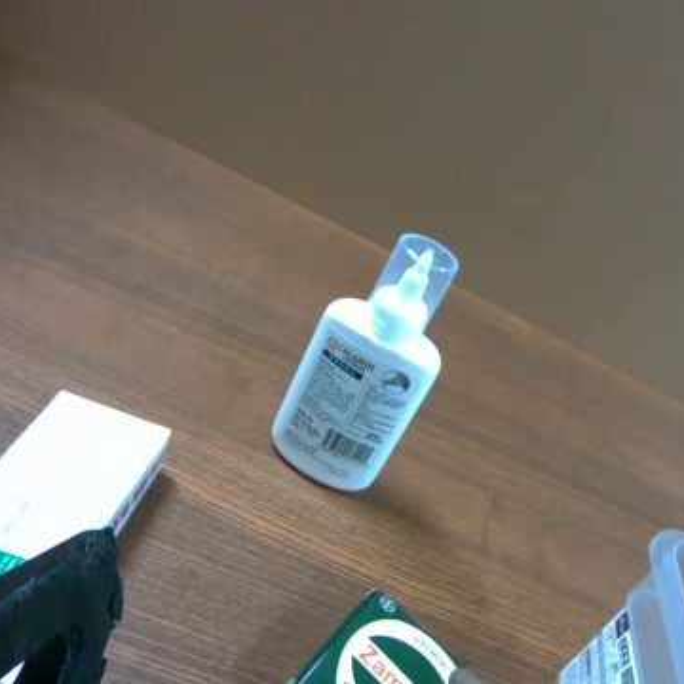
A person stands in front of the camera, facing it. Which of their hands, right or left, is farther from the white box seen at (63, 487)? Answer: left
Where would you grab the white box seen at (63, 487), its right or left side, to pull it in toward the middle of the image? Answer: right
